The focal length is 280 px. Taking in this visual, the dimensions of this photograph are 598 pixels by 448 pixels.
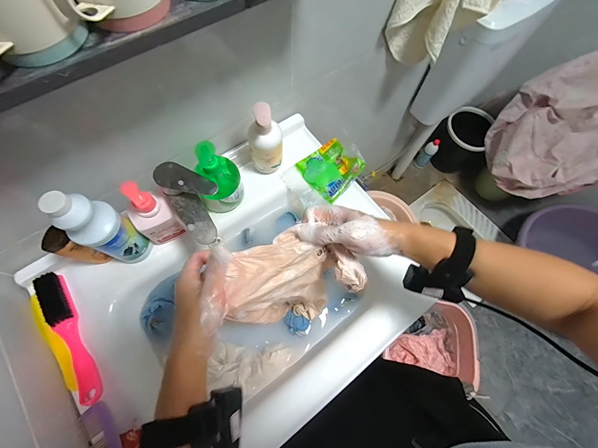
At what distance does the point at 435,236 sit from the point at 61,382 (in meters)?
0.57

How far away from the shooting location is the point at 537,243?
1.45m

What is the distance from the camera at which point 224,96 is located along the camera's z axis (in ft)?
1.69

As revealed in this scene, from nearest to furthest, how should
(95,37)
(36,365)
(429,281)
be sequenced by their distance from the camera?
(95,37)
(429,281)
(36,365)

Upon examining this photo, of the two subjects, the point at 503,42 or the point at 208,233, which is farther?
the point at 503,42

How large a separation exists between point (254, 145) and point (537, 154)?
1265mm

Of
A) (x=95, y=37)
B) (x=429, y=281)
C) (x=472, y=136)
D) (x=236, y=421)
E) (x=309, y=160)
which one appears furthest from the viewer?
(x=472, y=136)

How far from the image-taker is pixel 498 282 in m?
0.29

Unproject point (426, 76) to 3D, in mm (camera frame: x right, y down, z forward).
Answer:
(399, -463, 876)

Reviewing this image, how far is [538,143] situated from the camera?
3.795 ft

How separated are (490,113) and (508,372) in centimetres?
118.4

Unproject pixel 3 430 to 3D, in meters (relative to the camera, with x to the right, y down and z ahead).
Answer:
(-0.339, 0.237, 0.320)

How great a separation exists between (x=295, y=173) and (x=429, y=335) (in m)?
0.89

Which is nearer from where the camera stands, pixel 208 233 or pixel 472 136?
pixel 208 233

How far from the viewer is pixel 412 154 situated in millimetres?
1422

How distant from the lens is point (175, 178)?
41.5 centimetres

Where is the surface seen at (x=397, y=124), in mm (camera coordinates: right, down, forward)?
(388, -392, 1100)

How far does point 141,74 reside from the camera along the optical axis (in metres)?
0.46

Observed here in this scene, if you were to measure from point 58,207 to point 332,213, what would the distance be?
1.070 feet

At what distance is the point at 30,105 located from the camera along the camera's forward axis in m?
0.39

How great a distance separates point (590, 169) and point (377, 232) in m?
1.31

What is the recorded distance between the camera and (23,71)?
0.747 ft

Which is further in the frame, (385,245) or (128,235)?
(128,235)
